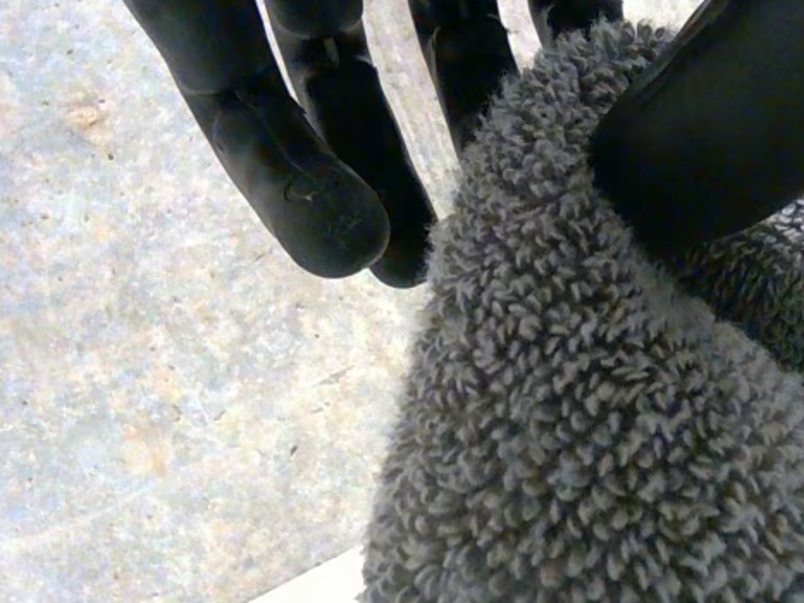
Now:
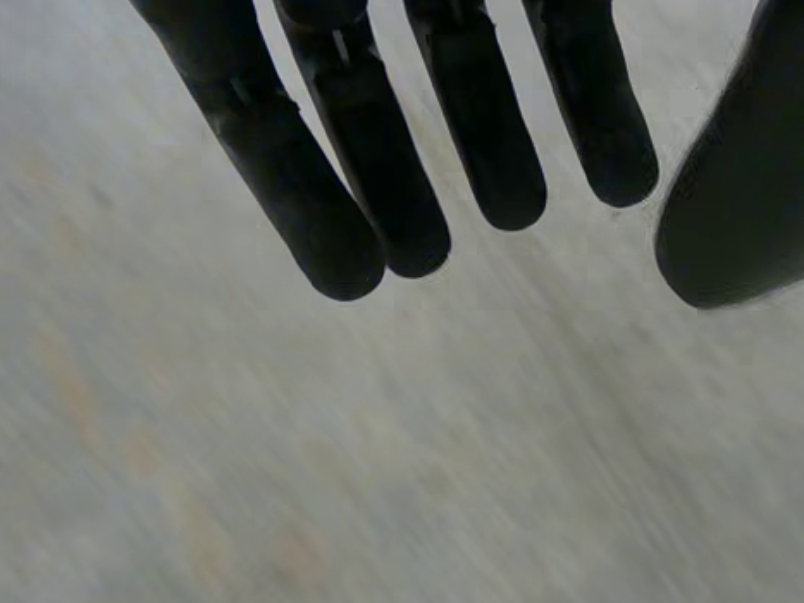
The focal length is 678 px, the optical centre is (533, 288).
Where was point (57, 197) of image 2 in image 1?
out of view
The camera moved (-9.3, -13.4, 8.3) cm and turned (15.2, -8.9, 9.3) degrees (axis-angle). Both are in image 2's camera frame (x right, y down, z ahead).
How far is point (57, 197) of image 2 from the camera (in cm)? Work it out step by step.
In image 1: out of view, so can't triangulate
Depth ≈ 56.0 cm
